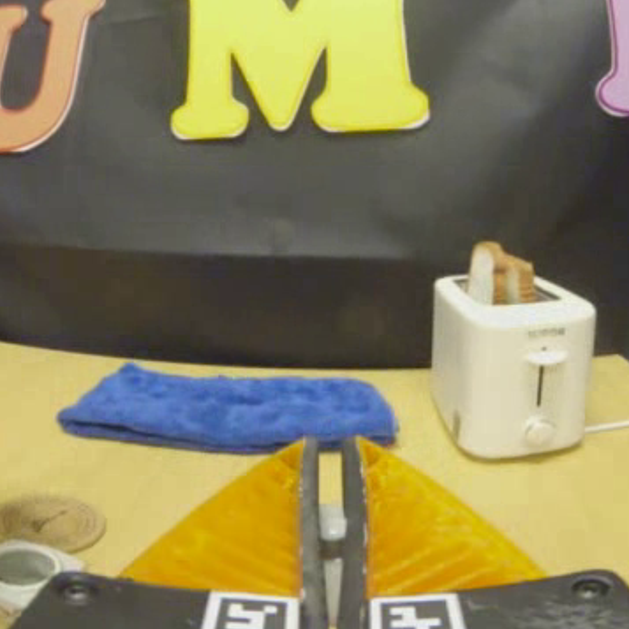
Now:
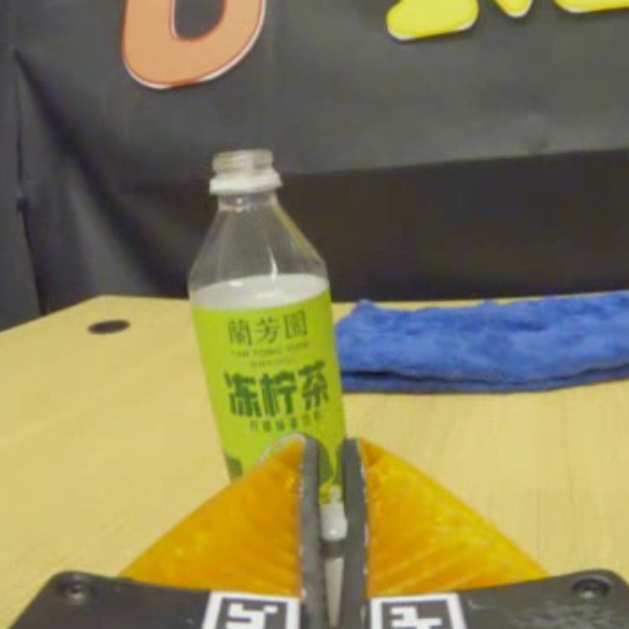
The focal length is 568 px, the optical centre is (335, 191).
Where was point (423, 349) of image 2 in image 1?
[155, 411]
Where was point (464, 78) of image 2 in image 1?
[227, 180]
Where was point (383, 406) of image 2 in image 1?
[116, 453]
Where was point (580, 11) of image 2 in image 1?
[333, 131]
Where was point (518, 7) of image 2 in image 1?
[282, 122]
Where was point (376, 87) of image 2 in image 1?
[154, 178]
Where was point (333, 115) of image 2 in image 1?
[115, 200]
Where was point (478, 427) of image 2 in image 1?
[178, 481]
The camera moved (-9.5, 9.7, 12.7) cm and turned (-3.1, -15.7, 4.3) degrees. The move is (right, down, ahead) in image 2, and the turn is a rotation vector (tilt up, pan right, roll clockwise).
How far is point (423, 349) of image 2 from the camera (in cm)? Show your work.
In image 1: (155, 411)
Lens distortion: too large to triangulate
Depth ≈ 48.0 cm
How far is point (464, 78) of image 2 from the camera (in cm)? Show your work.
In image 1: (227, 180)
Lens distortion: too large to triangulate
Depth ≈ 65.2 cm
